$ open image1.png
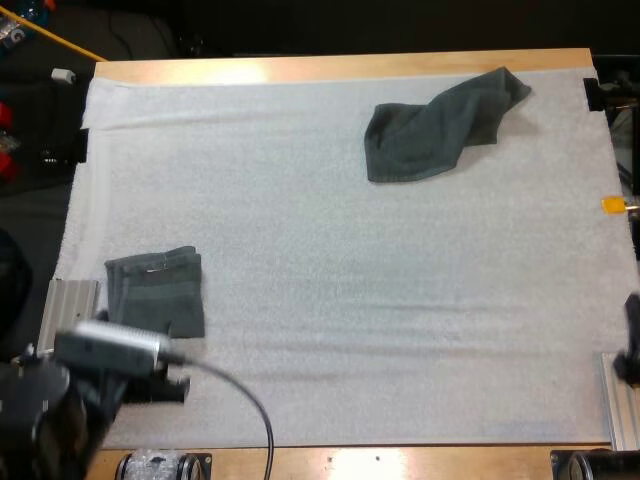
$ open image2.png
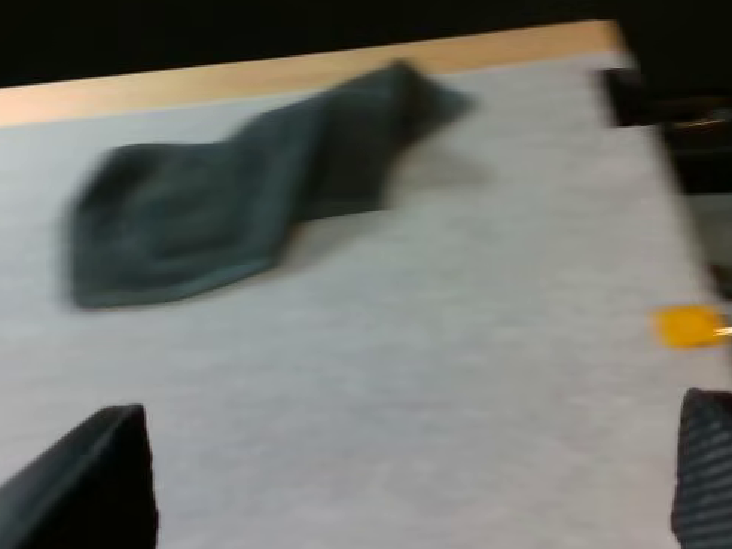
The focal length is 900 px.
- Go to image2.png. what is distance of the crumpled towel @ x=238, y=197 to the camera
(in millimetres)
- roughly 662 millimetres
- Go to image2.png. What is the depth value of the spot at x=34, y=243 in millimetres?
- roughly 717 millimetres
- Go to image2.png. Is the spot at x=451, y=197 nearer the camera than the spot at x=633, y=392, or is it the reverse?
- the spot at x=633, y=392
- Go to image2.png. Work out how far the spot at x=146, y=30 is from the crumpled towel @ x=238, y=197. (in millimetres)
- roughly 715 millimetres
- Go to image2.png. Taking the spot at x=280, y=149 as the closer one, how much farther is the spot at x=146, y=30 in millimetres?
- roughly 619 millimetres
